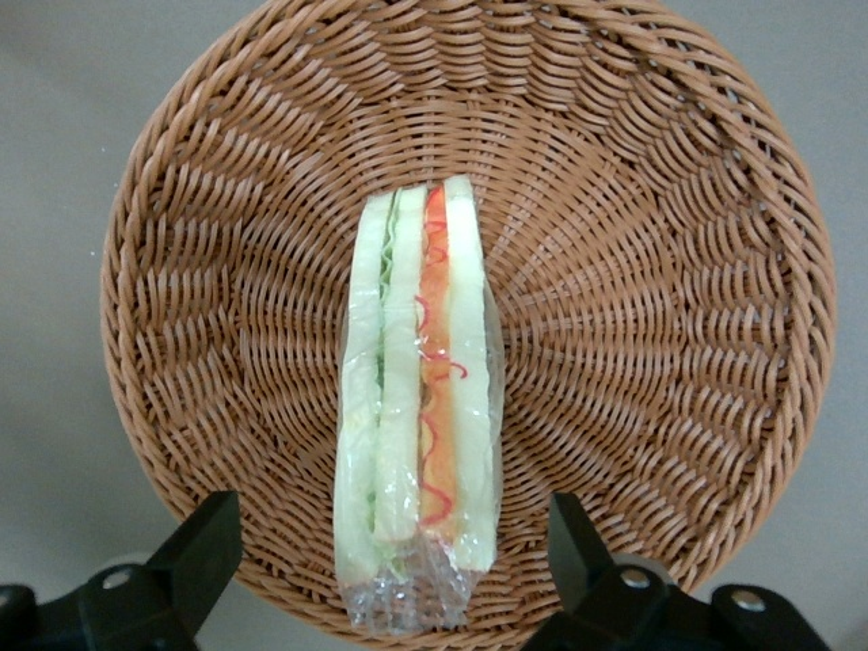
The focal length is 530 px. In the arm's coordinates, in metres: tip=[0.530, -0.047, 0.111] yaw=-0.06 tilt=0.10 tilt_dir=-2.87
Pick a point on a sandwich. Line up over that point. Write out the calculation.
Sandwich: at (419, 407)
Spot straight below the gripper: (398, 501)
Gap right in the picture ≈ 0.006 m
Gap up in the picture ≈ 0.027 m
Picture right, in the arm's axes = (cos(yaw), sin(yaw)) = (cos(-0.06), sin(-0.06)) = (0.998, -0.060)
Picture up, in the arm's axes = (-sin(yaw), cos(yaw)) = (0.060, 0.998)
Move = gap right × picture right + gap up × picture up = 0.006 × (0.998, -0.060) + 0.027 × (0.060, 0.998) = (0.008, 0.027) m
Target = tip + move = (0.530, -0.047) + (0.008, 0.027) = (0.538, -0.020) m
Distance to move = √(0.008² + 0.027²) = 0.028 m
Already lined up (within 0.02 m)? 0.028 ≥ 0.02, so no
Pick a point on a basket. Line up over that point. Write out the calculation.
Basket: at (651, 297)
Spot straight below the gripper: (398, 501)
Gap right in the picture ≈ 0.102 m
Gap up in the picture ≈ 0.050 m
Picture right, in the arm's axes = (cos(yaw), sin(yaw)) = (cos(-0.06), sin(-0.06)) = (0.998, -0.060)
Picture up, in the arm's axes = (-sin(yaw), cos(yaw)) = (0.060, 0.998)
Move = gap right × picture right + gap up × picture up = 0.102 × (0.998, -0.060) + 0.050 × (0.060, 0.998) = (0.105, 0.044) m
Target = tip + move = (0.530, -0.047) + (0.105, 0.044) = (0.635, -0.003) m
Distance to move = √(0.105² + 0.044²) = 0.114 m
Already lined up (within 0.02 m)? 0.114 ≥ 0.02, so no
